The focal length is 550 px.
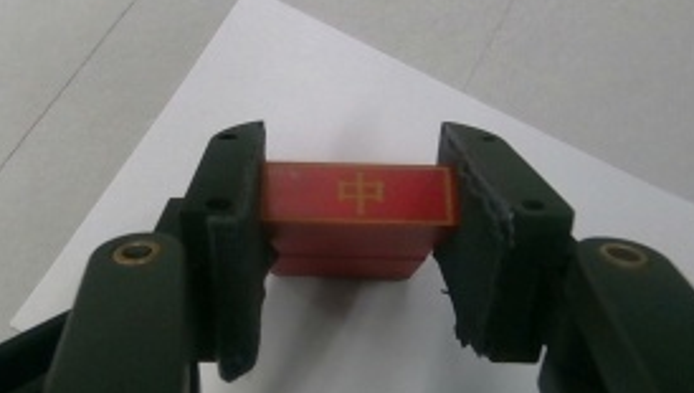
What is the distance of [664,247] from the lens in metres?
0.136

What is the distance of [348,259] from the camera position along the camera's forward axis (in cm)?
11.1

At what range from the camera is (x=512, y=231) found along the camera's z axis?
0.080 meters

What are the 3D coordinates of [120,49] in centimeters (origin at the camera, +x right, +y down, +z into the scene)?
(-6.1, -4.0, 14.7)

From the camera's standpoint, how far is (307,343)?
4.84 inches

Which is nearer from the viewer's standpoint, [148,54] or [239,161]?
[239,161]

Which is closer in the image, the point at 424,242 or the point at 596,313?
the point at 596,313

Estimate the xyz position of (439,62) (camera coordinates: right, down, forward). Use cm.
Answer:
(2.4, -3.6, 15.1)

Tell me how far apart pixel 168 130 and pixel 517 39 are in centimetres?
9.7

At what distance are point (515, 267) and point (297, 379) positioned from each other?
60 mm

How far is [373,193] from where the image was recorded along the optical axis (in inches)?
3.90

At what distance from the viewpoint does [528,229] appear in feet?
0.263

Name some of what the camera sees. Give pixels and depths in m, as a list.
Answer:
- red stamp block (358,216): 0.097 m

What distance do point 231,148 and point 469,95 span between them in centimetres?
7.6

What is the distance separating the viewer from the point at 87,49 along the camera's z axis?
0.146 metres

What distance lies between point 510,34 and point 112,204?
114mm

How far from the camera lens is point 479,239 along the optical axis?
3.56 inches

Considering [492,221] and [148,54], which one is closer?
[492,221]
